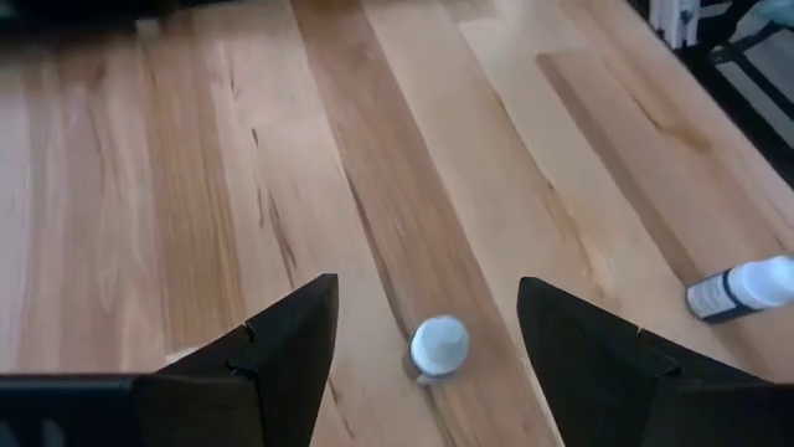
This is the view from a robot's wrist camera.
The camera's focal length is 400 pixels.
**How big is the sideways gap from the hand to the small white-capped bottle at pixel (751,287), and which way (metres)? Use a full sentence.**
In the left-right direction, the small white-capped bottle at pixel (751,287) is displaced from the claw by 0.12 m right.

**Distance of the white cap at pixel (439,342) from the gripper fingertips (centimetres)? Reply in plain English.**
Straight-line range from the fingertips to the white cap at pixel (439,342): 2 cm.

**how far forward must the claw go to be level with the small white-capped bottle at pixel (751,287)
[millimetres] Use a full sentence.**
Projected onto the approach axis, the distance from the fingertips to the small white-capped bottle at pixel (751,287) comes to 38 mm.

